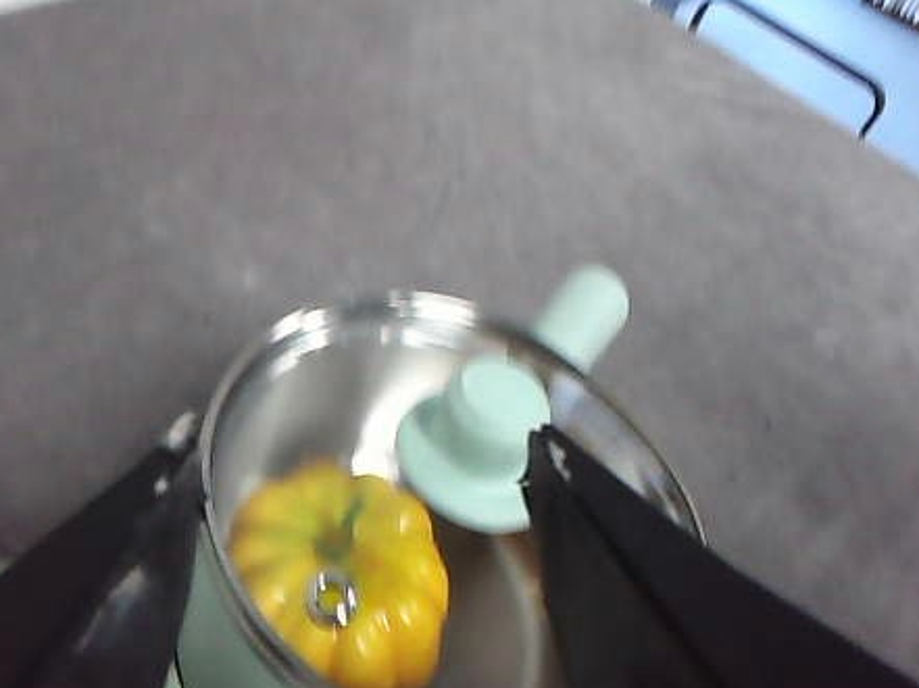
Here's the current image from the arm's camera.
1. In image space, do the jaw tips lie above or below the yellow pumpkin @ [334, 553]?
above
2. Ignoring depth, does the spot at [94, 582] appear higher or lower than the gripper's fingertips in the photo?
lower
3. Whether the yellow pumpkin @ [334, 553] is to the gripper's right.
no
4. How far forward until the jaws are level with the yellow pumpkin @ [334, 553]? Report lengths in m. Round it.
0.14
